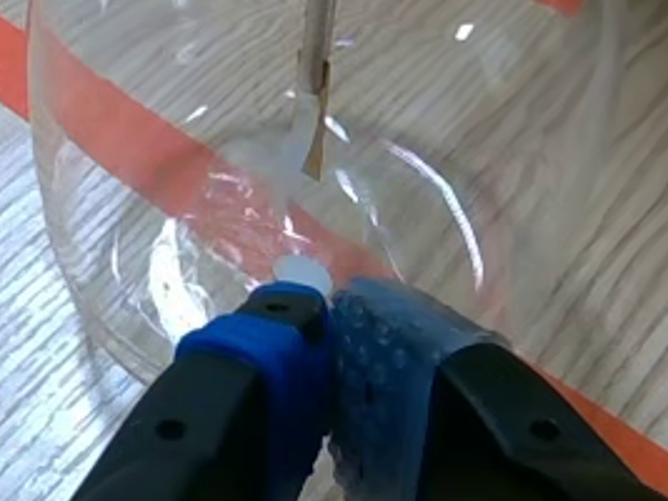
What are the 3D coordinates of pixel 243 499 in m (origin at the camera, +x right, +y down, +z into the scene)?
(-0.009, 0.026, 0.100)

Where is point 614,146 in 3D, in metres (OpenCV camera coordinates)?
(0.062, -0.023, 0.228)

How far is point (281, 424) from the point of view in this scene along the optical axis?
0.366 ft

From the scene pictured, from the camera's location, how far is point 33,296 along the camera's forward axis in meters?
0.193

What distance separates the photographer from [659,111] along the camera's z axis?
0.772 ft

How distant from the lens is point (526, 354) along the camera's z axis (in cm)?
19.3

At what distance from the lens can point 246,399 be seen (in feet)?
0.322

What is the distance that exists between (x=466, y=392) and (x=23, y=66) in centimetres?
17.0

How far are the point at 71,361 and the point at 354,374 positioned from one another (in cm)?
8.4

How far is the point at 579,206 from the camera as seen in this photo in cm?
20.6

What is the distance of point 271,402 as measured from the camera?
0.108 metres

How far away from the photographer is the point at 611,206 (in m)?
0.217
